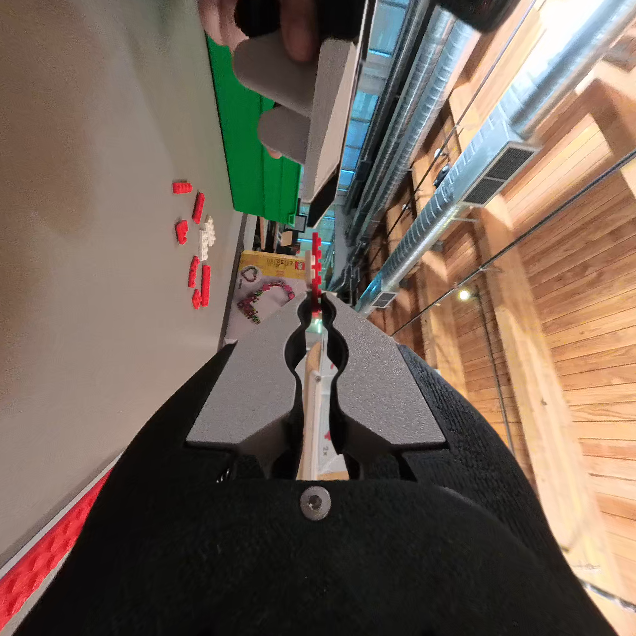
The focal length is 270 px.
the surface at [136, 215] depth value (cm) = 16.7
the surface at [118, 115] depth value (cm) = 14.1
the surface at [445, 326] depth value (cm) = 392.5
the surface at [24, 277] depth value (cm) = 9.8
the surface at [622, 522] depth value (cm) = 192.1
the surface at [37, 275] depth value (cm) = 10.3
